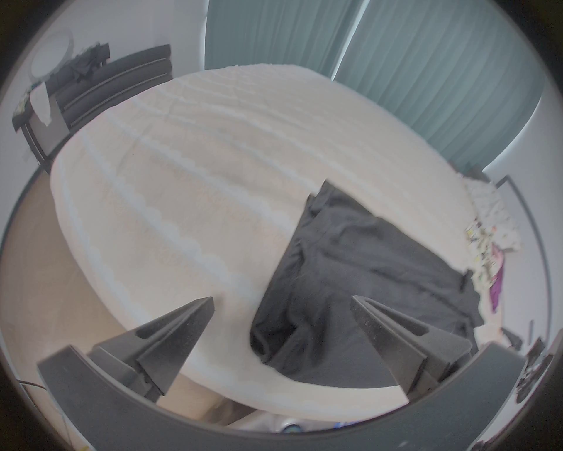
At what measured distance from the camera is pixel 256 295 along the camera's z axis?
0.420 feet

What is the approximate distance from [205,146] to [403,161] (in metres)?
0.518

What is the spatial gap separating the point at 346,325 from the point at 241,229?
13.9cm

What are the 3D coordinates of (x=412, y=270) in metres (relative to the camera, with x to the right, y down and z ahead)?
(0.191, 0.066, 0.173)

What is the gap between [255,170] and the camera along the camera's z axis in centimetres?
19.3

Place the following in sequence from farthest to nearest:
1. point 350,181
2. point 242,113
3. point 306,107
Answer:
point 306,107
point 242,113
point 350,181

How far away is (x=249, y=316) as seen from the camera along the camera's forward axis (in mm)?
117

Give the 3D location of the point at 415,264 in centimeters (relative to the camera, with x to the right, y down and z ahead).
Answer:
(20.6, 5.9, 18.2)

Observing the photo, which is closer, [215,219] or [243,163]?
[215,219]

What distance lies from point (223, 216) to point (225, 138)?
141 millimetres

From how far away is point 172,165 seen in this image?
16.6 cm

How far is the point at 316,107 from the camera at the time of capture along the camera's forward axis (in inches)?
14.41

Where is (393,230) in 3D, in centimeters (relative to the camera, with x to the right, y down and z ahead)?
(17.1, 0.8, 20.0)

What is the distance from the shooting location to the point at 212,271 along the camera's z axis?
0.418 feet

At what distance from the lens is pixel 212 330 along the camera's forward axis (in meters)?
0.104

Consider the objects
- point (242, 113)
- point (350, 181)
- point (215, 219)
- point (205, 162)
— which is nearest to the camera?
point (215, 219)

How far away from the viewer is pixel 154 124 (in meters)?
0.197

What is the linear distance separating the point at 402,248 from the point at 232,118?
36.5 cm

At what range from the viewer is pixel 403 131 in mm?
597

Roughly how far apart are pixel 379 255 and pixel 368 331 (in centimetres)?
13.0

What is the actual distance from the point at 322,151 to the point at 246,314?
0.274 m

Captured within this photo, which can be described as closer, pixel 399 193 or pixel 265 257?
pixel 265 257

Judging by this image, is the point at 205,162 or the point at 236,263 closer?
the point at 236,263
